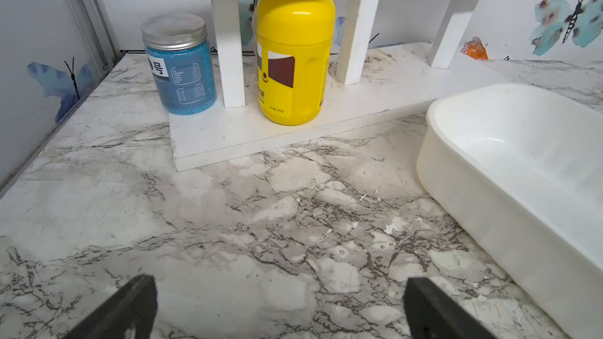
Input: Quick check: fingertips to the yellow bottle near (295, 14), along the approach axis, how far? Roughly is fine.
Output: 17 centimeters
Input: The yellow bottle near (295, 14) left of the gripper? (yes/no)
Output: No
